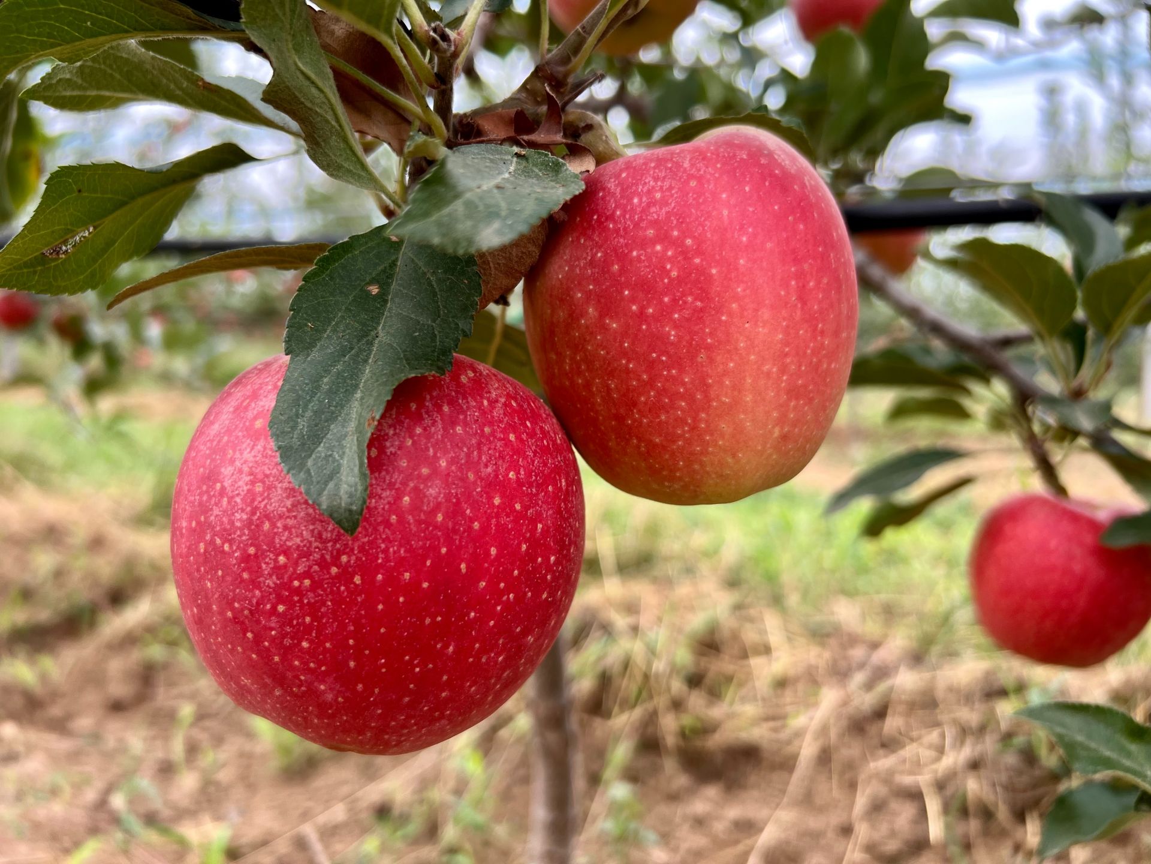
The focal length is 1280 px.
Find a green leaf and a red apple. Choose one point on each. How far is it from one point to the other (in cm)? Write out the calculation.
Green leaf: at (361, 355), depth ≈ 23.6 cm
Red apple: at (389, 581), depth ≈ 24.3 cm
Difference in the image plane ≈ 4.3 cm
Depth difference = 24.3 - 23.6 = 0.7 cm
Distance = √(difference in the image plane² + depth difference²) = √(4.3² + 0.7²) = 4.4 cm
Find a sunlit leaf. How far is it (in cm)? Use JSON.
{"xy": [139, 86], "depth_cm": 28.1}
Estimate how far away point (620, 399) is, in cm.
26.6
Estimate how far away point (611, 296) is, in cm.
26.0
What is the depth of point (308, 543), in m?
0.243
